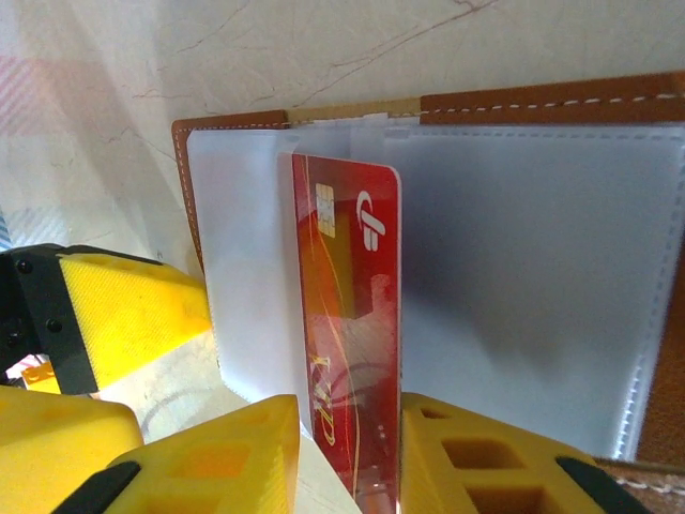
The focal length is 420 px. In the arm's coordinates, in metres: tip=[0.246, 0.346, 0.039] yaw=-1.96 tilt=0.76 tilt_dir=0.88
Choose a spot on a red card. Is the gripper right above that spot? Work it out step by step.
Red card: pixel (348, 321)
Spot straight below the gripper: (352, 411)
Error right in the image ≈ -0.002 m
Error up in the image ≈ 0.021 m
Image right, in the arm's axes = (cos(yaw), sin(yaw)) = (cos(-1.96), sin(-1.96)) = (-0.379, -0.925)
Image up, in the arm's axes = (-sin(yaw), cos(yaw)) = (0.925, -0.379)
Move = error right × image right + error up × image up = -0.002 × (-0.379, -0.925) + 0.021 × (0.925, -0.379) = (0.020, -0.006) m
Target = tip + move = (0.246, 0.346) + (0.020, -0.006) = (0.266, 0.340) m
Distance to move = √(0.020² + (-0.006)²) = 0.021 m
Lined up (within 0.02 m)? 0.021 ≥ 0.02, so no
